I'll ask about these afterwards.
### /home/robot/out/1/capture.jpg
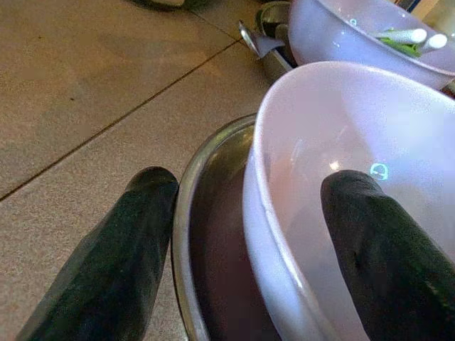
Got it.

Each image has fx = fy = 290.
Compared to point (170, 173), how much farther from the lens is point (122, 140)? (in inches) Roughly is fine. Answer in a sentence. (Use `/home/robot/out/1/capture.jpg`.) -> The difference in camera distance, point (122, 140) minus point (170, 173), is 2 inches.
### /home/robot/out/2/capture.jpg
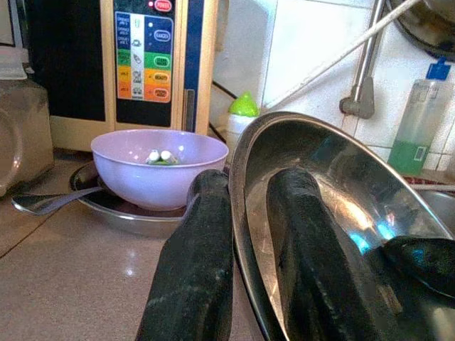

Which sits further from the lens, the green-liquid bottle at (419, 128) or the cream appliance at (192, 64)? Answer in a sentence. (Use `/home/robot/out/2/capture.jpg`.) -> Of the cream appliance at (192, 64) and the green-liquid bottle at (419, 128), the camera is farther from the green-liquid bottle.
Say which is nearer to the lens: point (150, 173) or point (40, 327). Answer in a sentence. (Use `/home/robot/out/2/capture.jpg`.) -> Between point (40, 327) and point (150, 173), the nearer to the camera turns out to be point (40, 327).
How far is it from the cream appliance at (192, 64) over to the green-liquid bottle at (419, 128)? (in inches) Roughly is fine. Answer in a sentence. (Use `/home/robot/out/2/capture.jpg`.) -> A string stretched from the cream appliance at (192, 64) to the green-liquid bottle at (419, 128) would measure 17 inches.
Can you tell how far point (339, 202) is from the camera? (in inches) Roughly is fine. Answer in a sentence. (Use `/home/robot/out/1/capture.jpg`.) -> Looking through the camera, point (339, 202) is about 3 inches away.
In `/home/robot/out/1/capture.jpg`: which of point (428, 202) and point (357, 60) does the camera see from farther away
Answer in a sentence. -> Of the two, point (428, 202) and point (357, 60), the farther is point (357, 60).
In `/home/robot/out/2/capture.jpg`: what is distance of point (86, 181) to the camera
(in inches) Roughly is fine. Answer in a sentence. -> From where the picture was taken, point (86, 181) is about 12 inches away.
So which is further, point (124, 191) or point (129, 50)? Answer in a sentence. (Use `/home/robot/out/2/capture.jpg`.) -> As for point (124, 191) and point (129, 50), the farther away is point (129, 50).
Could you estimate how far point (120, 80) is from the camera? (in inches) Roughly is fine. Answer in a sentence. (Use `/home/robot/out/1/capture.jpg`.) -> The distance between the camera and point (120, 80) comes out to 7 inches.
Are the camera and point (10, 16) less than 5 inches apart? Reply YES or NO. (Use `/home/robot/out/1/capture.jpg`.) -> NO
